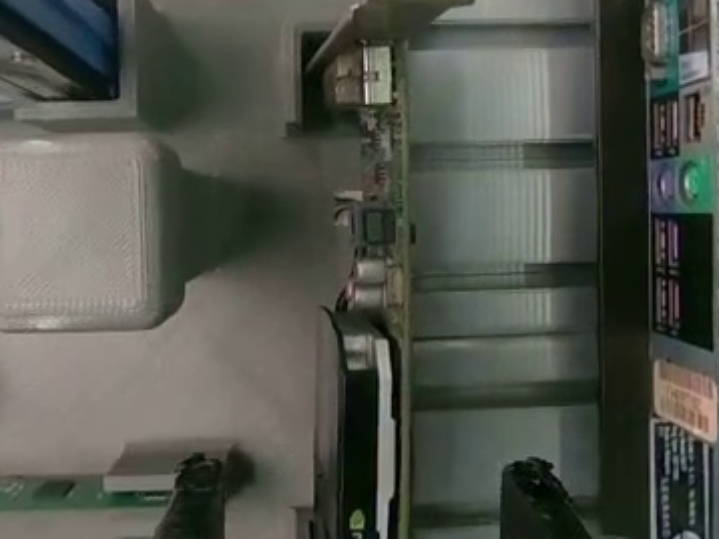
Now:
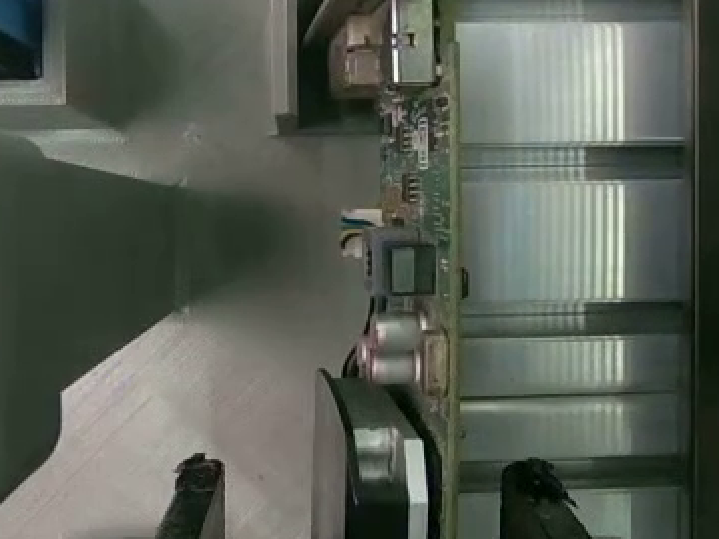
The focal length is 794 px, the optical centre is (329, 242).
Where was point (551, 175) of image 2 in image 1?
[496, 166]
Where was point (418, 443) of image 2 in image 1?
[385, 342]
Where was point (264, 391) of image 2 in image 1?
[276, 332]
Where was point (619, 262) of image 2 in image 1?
[547, 231]
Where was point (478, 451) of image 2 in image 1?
[441, 378]
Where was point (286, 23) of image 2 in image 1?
[292, 58]
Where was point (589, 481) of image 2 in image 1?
[528, 402]
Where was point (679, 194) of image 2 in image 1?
[591, 179]
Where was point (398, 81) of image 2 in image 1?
[369, 102]
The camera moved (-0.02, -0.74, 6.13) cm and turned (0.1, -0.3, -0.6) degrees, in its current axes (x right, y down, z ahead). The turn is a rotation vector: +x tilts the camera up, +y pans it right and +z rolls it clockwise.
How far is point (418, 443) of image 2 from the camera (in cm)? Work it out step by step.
In image 1: (385, 342)
Lens distortion: small
With the camera's turn undone = (385, 342) rotated by (-0.1, 0.3, 0.6) degrees = (388, 344)
Shift in y = 344 - 443 = -99 px
Pixels from centre = 344 - 242 = 102 px
Depth = (focal length · move down - pixels from centre · move ahead) / shift = (794 · (-0.74) - 102 · 6.13) / (-99) = (-587.56 - 625.26) / (-99) = -1212.82 / (-99) = 12.3 cm
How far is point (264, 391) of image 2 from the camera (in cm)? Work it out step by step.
In image 1: (276, 332)
Lens distortion: small
With the camera's turn undone = (276, 332) rotated by (-0.1, 0.3, 0.6) degrees = (279, 333)
Shift in y = 333 - 391 = -58 px
Pixels from centre = 333 - 242 = 91 px
Depth = (focal length · move down - pixels from centre · move ahead) / shift = (794 · (-0.74) - 91 · 6.13) / (-58) = (-587.56 - 557.83) / (-58) = -1145.39 / (-58) = 19.7 cm
